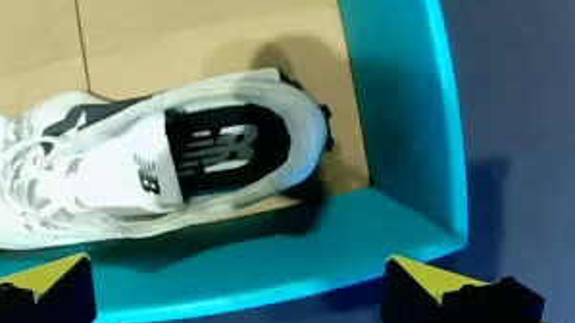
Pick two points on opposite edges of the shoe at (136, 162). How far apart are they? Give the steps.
True span ≈ 8.0 cm
Edges: (129, 101), (145, 234)
Span in pixels = √((145 - 129)² + (234 - 101)²) = 134 px
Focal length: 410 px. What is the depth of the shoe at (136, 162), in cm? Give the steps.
Depth = focal length · true span / span in pixels = 410 · 8.0 / 134 = 24.5 cm
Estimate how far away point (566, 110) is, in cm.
33.0
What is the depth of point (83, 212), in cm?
23.2
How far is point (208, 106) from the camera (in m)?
0.237
